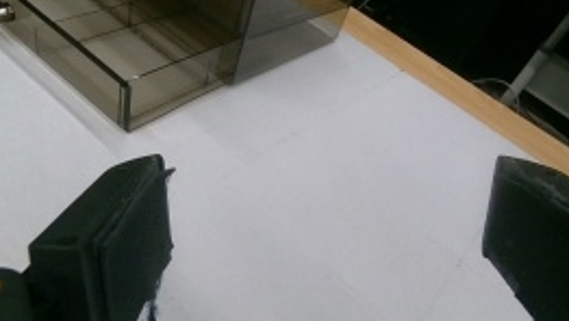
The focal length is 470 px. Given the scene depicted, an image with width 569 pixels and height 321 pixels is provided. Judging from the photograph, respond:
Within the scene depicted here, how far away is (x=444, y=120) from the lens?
1.162ft

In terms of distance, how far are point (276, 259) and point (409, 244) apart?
0.253 ft

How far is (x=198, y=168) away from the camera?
246mm

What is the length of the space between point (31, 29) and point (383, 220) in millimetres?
220

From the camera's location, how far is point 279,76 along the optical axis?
0.330 meters

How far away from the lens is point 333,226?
0.243m

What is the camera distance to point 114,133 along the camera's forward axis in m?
0.247

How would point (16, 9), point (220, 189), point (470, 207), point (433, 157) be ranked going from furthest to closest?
point (433, 157)
point (470, 207)
point (16, 9)
point (220, 189)

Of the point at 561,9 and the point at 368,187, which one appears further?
the point at 561,9

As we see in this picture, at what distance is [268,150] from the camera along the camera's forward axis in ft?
0.891

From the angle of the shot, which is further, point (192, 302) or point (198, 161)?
point (198, 161)

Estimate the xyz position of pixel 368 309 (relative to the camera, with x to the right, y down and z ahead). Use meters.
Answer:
(0.038, 0.068, 0.213)

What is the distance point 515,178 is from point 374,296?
140 millimetres

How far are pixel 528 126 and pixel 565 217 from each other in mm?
389

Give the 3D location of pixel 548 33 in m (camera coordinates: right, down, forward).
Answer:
(0.795, -0.382, 1.413)

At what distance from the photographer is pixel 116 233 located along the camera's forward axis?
7.4cm

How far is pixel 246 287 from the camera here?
7.99 inches

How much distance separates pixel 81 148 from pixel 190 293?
9.5 cm

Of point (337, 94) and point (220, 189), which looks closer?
point (220, 189)

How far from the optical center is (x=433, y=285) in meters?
0.234

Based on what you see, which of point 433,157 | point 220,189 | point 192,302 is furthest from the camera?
point 433,157

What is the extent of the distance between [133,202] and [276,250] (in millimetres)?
147

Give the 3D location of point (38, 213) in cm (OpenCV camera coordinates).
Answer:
(-10.5, 2.3, 20.1)
